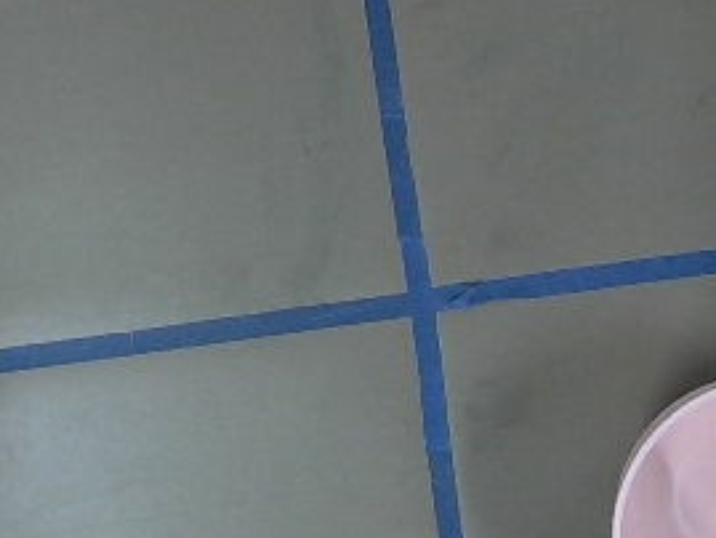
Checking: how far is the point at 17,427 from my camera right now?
About 517 millimeters.
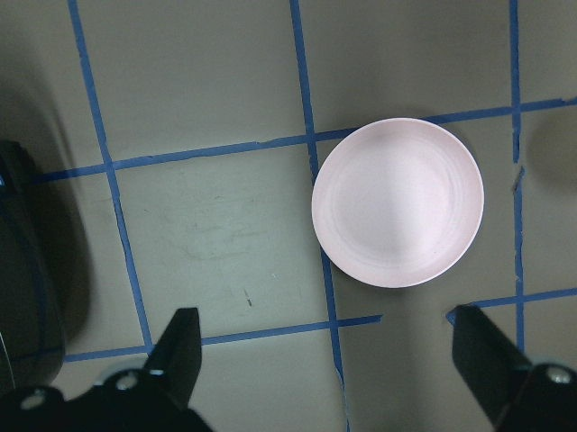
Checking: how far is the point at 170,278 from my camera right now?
About 527 millimeters.
